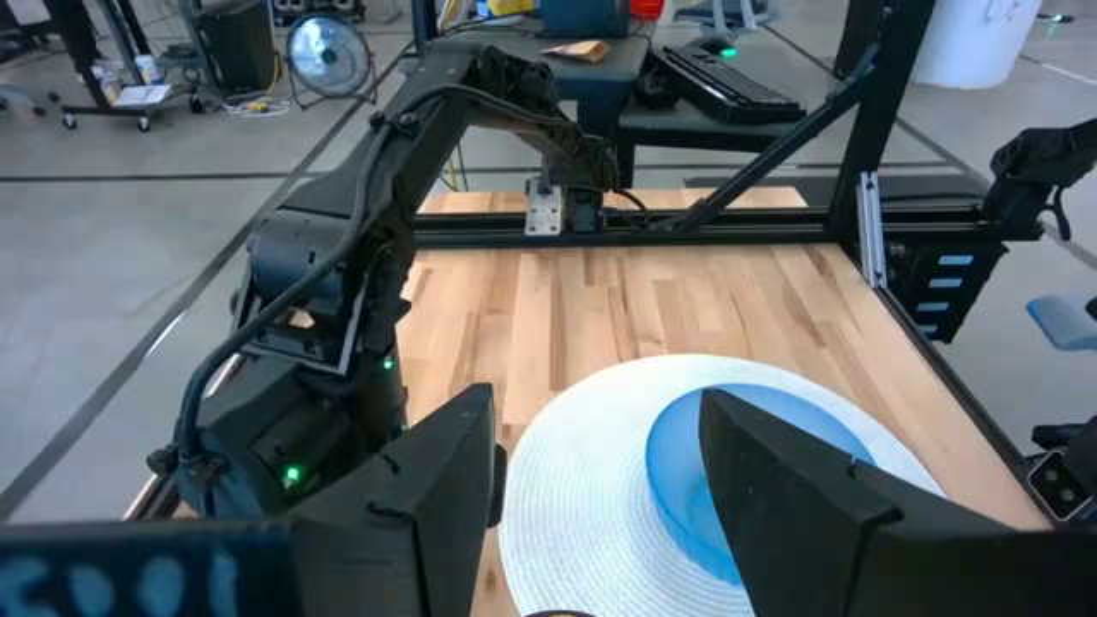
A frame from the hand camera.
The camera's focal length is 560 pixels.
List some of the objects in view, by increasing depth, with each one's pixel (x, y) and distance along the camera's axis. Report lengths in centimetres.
1. white round placemat: [581, 528]; 44.7 cm
2. blue bowl: [683, 497]; 44.9 cm
3. black keyboard: [700, 76]; 107.2 cm
4. white bucket: [967, 43]; 340.9 cm
5. small round fan: [328, 55]; 358.6 cm

